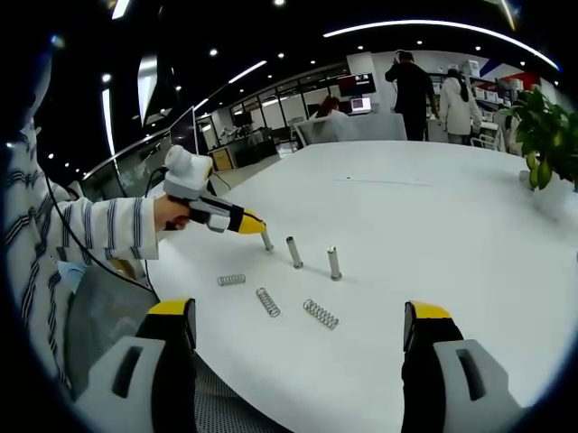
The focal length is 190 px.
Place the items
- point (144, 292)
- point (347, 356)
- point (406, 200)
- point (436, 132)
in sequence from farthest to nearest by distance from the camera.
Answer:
1. point (436, 132)
2. point (406, 200)
3. point (144, 292)
4. point (347, 356)

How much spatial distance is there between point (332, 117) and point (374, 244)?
57.05 inches

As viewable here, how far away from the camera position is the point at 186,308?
80 millimetres

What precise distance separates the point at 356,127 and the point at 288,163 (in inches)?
23.95

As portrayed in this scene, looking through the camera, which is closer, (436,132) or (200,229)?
(200,229)

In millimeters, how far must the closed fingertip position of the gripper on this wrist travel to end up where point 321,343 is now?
110

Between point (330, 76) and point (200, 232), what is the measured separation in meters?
6.076

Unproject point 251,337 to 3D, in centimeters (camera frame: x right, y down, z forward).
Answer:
(-6.0, 15.7, 21.7)

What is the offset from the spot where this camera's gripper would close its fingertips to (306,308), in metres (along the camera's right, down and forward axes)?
(0.009, 0.056, 0.112)

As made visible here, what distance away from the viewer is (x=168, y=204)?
246mm

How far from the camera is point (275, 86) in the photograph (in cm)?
493.1

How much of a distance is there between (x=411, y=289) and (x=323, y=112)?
6.254 ft

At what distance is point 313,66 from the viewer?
4.402 m

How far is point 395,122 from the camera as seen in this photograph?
1.030m

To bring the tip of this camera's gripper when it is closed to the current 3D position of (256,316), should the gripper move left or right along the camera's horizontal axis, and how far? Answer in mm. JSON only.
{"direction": "left", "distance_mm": 62}

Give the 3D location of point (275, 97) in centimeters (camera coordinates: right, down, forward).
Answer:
(-68.2, -387.2, 512.8)

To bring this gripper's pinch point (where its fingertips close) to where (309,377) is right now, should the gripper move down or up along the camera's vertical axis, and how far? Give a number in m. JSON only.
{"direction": "down", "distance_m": 0.110}

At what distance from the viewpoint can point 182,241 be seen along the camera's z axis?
505 mm

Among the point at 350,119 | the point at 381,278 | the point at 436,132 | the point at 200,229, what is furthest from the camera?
the point at 436,132

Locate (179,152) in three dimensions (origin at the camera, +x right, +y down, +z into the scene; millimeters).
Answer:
(-166, -96, 223)

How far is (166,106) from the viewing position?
12.316 feet

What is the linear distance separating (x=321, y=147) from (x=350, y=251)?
0.934 meters

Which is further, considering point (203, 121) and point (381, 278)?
point (203, 121)

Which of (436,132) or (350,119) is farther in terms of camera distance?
(436,132)

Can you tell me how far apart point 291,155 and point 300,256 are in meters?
0.862

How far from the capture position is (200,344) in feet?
0.701

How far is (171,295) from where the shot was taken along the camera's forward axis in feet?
1.033
